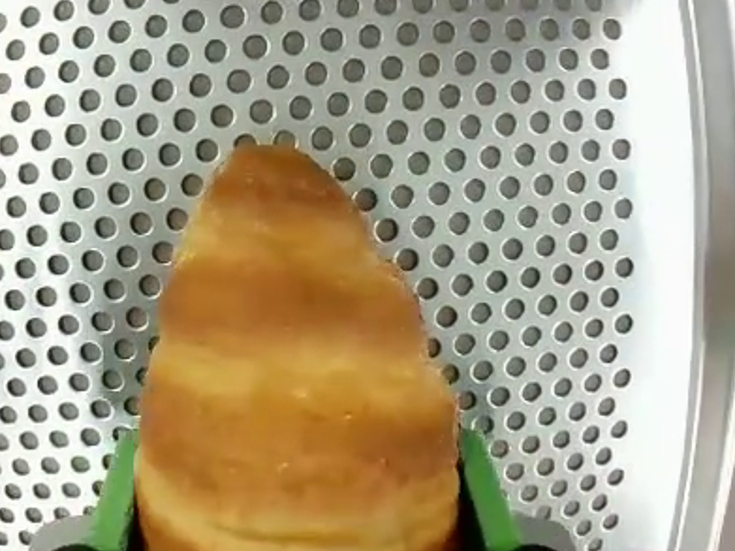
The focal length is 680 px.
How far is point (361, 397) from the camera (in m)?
0.102
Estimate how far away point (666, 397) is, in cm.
15.7
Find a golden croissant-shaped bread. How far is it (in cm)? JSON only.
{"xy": [296, 476], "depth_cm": 9.7}
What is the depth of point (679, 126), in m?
0.144
